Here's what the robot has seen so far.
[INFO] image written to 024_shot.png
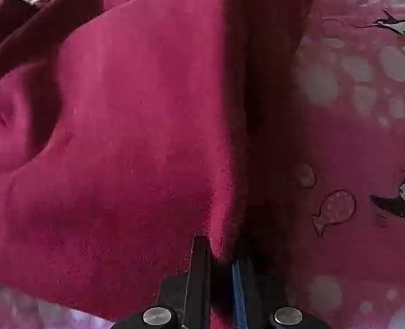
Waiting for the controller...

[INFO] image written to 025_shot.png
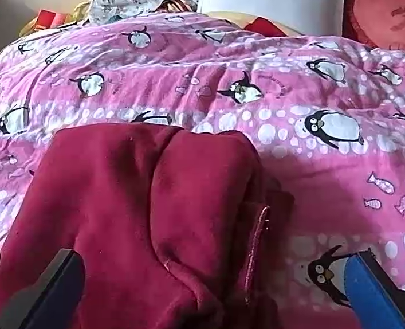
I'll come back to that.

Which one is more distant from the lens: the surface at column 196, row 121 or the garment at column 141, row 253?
the surface at column 196, row 121
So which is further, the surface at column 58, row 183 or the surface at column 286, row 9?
the surface at column 286, row 9
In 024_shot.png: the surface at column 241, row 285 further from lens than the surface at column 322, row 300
no
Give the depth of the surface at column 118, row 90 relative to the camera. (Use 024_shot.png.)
154 millimeters
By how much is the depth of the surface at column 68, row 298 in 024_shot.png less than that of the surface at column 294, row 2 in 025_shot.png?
604 millimeters
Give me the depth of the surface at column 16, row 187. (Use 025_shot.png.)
334 millimeters
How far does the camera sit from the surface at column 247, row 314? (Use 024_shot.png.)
79 millimeters
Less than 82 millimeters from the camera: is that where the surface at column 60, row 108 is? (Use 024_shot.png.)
no
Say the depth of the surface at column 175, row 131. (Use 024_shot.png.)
133 millimeters
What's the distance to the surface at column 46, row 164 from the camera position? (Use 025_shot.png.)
270 millimeters
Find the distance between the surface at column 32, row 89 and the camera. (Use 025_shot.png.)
414 millimeters
